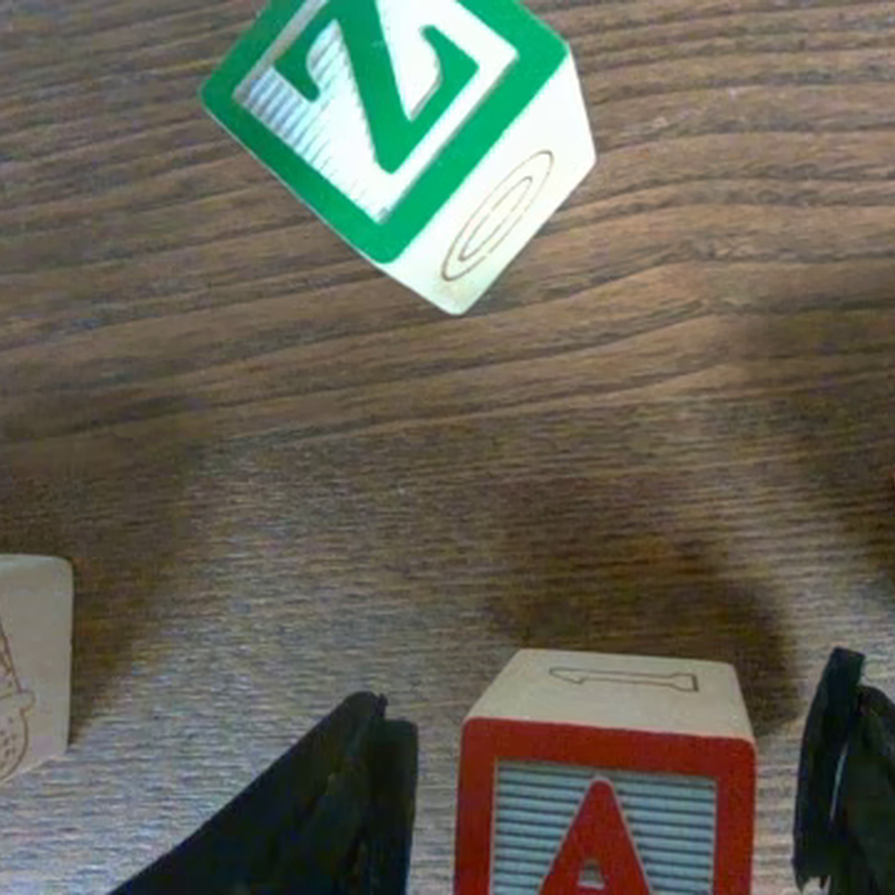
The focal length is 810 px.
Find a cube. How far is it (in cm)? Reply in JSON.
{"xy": [605, 744], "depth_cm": 8.1}
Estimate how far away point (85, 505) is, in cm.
12.5
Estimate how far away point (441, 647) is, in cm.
11.6
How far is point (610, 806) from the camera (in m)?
0.081
